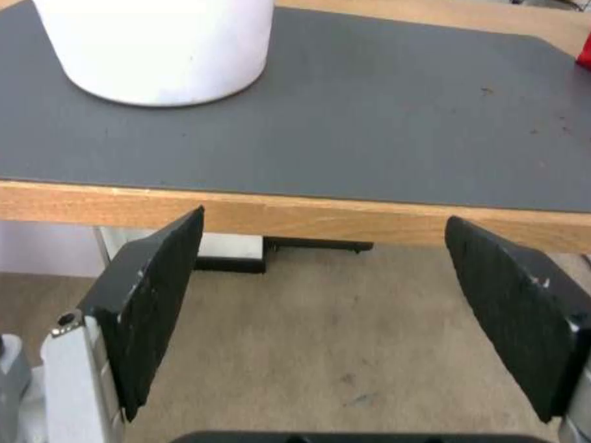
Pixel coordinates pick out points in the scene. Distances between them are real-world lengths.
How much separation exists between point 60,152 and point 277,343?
83.1 cm

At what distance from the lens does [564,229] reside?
22.3 cm

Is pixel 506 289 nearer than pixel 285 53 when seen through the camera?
Yes

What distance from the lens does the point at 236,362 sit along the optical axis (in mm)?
929

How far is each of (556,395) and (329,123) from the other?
226mm

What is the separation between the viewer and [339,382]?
91.6 cm

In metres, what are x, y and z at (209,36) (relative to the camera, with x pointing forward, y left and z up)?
(0.242, 0.065, 0.105)

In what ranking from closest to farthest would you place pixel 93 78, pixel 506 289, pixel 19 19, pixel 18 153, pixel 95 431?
pixel 95 431
pixel 506 289
pixel 18 153
pixel 93 78
pixel 19 19

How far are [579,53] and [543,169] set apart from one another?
389 mm

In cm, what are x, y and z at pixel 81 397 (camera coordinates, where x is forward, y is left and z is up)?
(6.2, 4.2, -2.6)

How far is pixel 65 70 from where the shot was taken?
0.267 m

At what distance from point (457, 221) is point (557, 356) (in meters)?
0.046

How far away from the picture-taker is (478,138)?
0.931 feet

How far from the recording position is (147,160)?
22.2 cm

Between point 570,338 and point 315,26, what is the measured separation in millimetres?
445

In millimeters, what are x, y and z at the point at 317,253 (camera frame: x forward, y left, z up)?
(1261, -88, -95)

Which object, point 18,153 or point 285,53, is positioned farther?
point 285,53

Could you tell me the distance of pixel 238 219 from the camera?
0.704ft

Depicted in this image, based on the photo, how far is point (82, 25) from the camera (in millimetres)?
226

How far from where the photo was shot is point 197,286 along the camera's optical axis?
1101 millimetres

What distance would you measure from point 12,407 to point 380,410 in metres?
0.933

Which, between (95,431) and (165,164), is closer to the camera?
(95,431)

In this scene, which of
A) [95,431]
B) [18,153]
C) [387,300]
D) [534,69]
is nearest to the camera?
[95,431]
